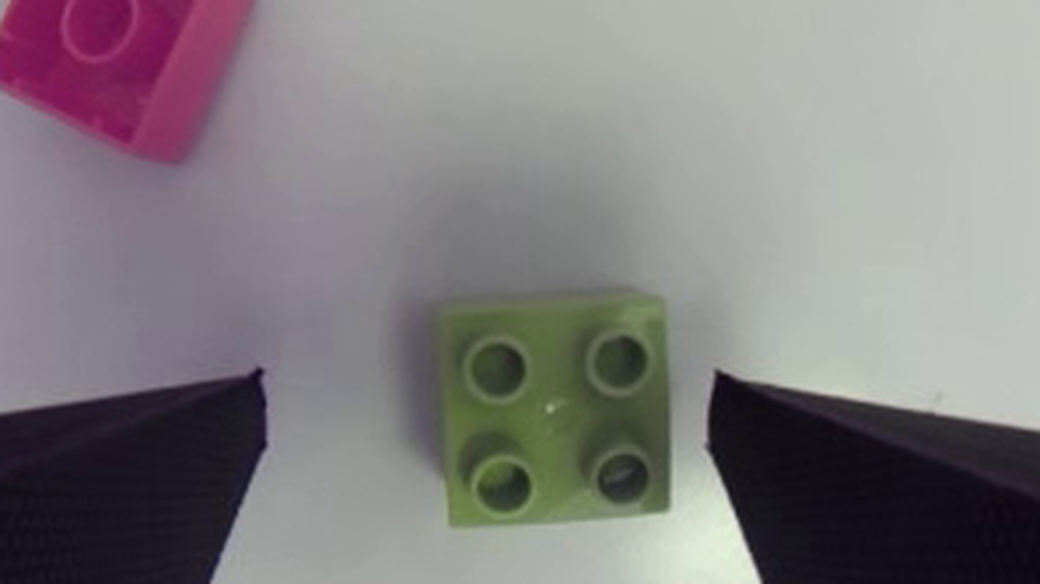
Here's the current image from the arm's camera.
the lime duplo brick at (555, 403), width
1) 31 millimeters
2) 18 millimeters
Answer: 1
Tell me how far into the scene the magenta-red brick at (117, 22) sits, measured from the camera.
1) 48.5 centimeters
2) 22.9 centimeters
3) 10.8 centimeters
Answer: 3
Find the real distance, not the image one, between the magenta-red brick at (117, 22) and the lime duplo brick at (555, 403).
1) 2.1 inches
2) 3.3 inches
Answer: 2
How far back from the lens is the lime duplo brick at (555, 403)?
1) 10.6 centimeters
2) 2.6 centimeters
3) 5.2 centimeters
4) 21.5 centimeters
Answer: 1
